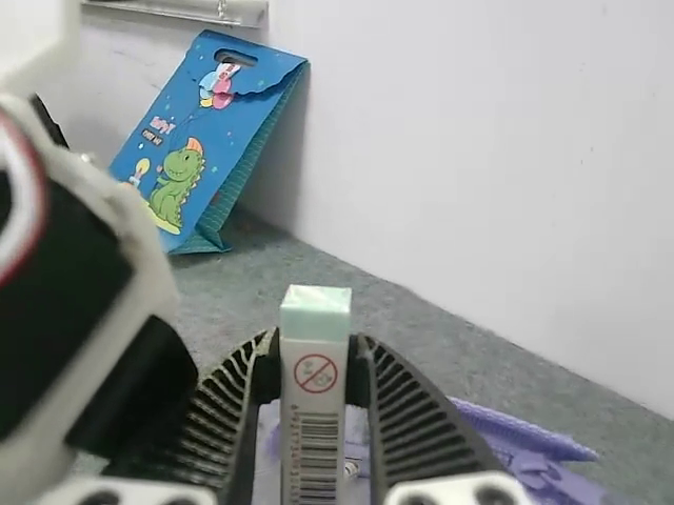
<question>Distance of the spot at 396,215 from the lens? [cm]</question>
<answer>Roughly 53.2 centimetres.</answer>
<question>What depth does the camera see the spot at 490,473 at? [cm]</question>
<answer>Roughly 7.8 centimetres from the viewpoint.</answer>
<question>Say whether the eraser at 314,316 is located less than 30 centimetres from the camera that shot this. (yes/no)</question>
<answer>Yes</answer>
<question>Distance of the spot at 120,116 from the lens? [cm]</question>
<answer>That's 82.6 centimetres.</answer>
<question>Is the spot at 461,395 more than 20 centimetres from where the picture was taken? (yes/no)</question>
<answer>Yes</answer>
